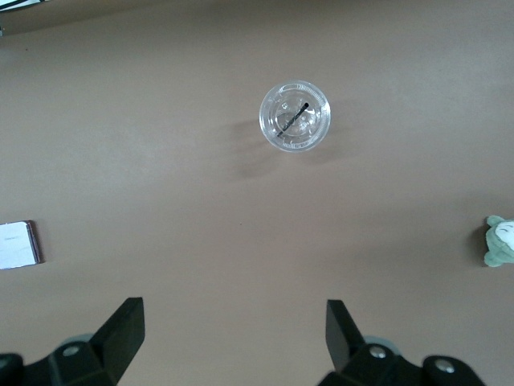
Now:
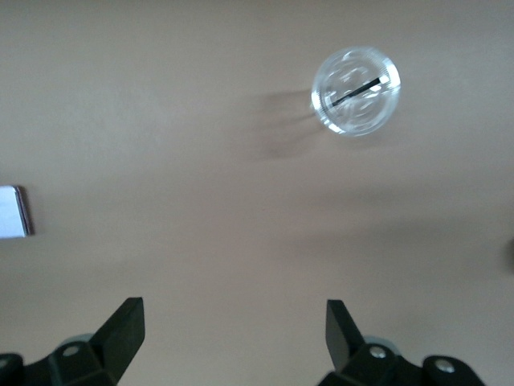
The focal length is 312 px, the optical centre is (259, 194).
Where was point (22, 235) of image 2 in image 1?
[33, 263]
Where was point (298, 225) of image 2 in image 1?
[272, 236]
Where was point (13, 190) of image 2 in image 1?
[24, 224]
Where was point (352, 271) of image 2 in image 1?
[326, 274]
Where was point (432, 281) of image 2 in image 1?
[402, 278]
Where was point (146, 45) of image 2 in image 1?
[129, 93]
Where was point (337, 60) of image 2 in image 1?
[275, 94]
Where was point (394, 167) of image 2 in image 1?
[353, 177]
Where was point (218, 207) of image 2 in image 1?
[200, 225]
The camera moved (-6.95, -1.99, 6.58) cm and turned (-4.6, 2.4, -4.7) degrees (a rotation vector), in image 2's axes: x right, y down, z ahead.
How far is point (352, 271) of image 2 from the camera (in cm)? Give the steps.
Same point in image 1: (326, 274)
Lens distortion: small
Corrected for the turn = (326, 274) rotated by (4.6, -2.4, 4.7) degrees = (306, 252)
Disparity in x = 306 - 352 = -46 px
Pixels from centre = 306 - 259 = 47 px
Depth = (focal length * move right - pixels from centre * move ahead) / disparity = (312 * (-6.95) - 47 * 6.58) / (-46) = (-2168.4 - 309.26) / (-46) = -2477.66 / (-46) = 53.9 cm
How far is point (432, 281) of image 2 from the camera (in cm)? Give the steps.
Same point in image 1: (402, 278)
Lens distortion: small
Corrected for the turn = (402, 278) rotated by (4.6, -2.4, 4.7) degrees = (378, 261)
Disparity in x = 378 - 432 = -54 px
Pixels from centre = 378 - 259 = 119 px
Depth = (focal length * move right - pixels from centre * move ahead) / disparity = (312 * (-6.95) - 119 * 6.58) / (-54) = (-2168.4 - 783.02) / (-54) = -2951.42 / (-54) = 54.7 cm
